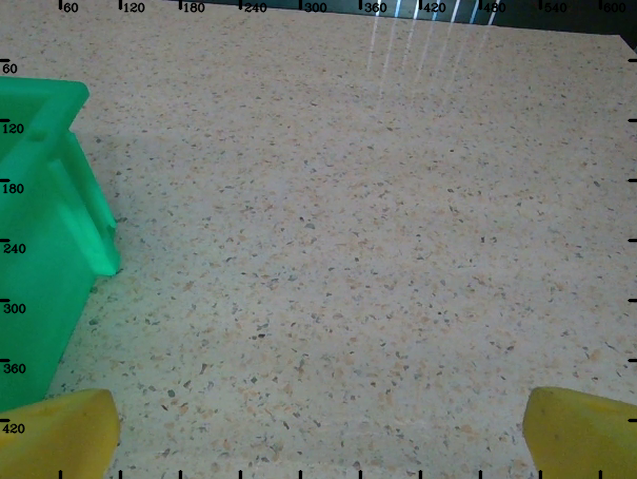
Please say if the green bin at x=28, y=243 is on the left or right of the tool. Left
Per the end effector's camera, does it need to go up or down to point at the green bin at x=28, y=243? Up
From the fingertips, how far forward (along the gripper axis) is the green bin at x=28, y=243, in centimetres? 5.5 centimetres
